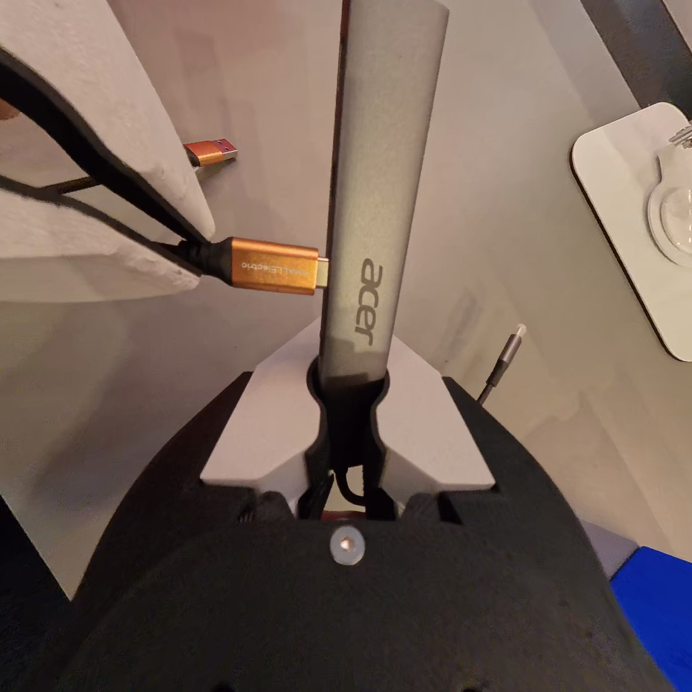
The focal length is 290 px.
Operator: How far away does the spot at pixel (678, 249) sit from the point where this was shot (mm)? Just the number.
Robot: 265
Operator: The spot at pixel (619, 120) and the spot at pixel (377, 302): which of them is farther from the lens?
Robot: spot at pixel (619, 120)
Operator: is the spot at pixel (569, 81) more distant from the lens than the spot at pixel (355, 293)
(Y/N)
Robot: Y
Operator: Could you estimate how far the spot at pixel (479, 257) is from the camera (mm)? Just the number.
Robot: 226
